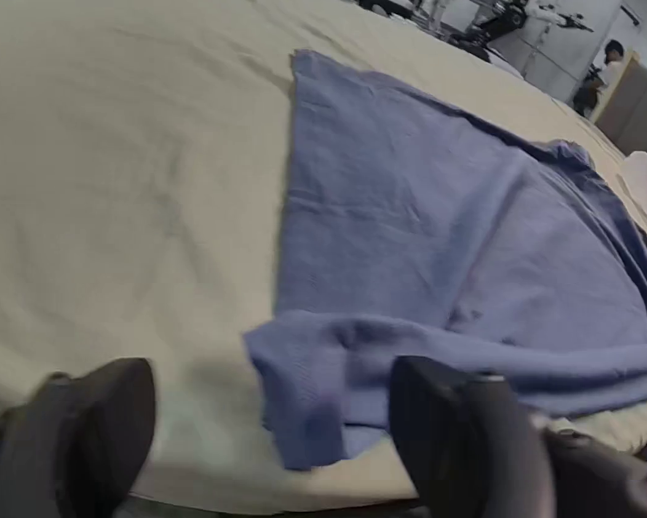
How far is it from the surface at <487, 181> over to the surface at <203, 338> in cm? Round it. about 32 centimetres
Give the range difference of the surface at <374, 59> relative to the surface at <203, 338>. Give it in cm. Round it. about 34 centimetres
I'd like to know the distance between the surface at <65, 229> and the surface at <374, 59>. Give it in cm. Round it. about 51 centimetres
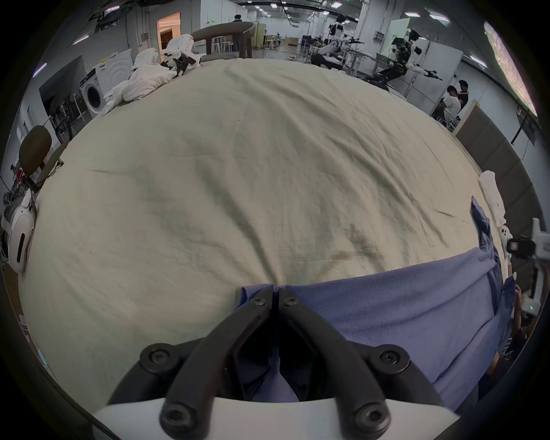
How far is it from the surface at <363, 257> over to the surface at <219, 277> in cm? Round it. about 11 centimetres
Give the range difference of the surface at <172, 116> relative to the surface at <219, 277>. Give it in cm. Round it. about 9 centimetres
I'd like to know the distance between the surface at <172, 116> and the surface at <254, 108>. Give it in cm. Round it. about 13 centimetres
